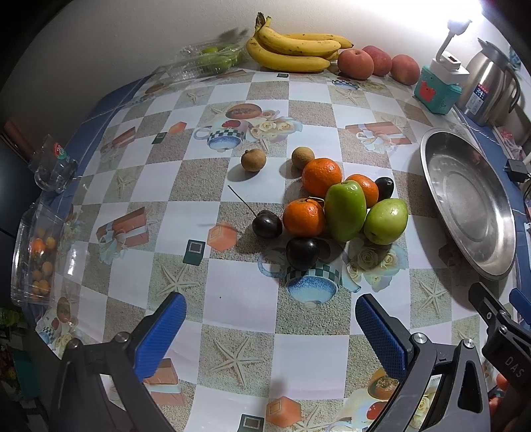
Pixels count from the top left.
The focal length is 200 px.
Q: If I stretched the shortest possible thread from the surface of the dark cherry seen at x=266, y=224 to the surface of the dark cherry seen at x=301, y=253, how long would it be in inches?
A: 0.5 inches.
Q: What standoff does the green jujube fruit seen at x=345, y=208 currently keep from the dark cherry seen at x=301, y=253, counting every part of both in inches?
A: 0.5 inches.
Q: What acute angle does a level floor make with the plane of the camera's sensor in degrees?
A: 25 deg.
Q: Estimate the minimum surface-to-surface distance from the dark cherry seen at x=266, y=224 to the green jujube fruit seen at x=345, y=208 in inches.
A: 1.5 inches.
